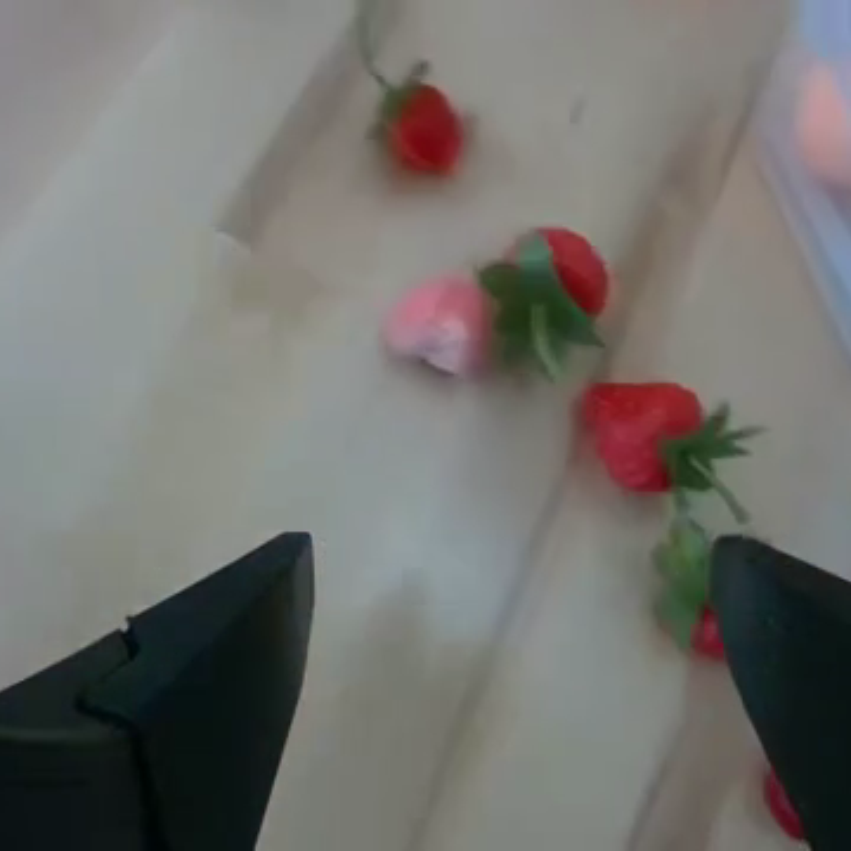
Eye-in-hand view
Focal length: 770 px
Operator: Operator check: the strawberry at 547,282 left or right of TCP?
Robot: right
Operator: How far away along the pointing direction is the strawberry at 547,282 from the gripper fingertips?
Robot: 0.11 m
